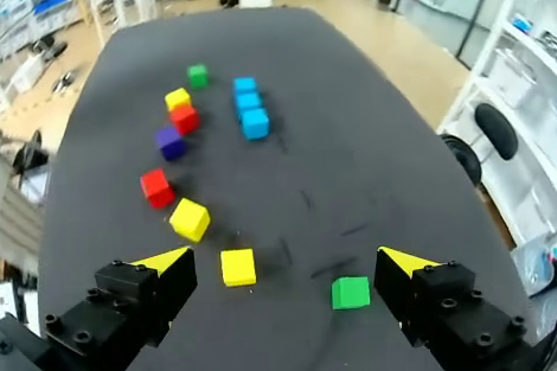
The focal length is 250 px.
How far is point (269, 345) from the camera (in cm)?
19.6
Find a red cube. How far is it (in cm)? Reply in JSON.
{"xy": [157, 189], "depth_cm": 24.9}
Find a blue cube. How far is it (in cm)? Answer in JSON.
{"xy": [254, 119], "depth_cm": 33.7}
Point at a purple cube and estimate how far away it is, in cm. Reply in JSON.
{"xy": [170, 141], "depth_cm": 29.3}
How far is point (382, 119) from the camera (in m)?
0.423
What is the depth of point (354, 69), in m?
0.519
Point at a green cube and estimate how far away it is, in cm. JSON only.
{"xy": [351, 293], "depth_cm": 21.2}
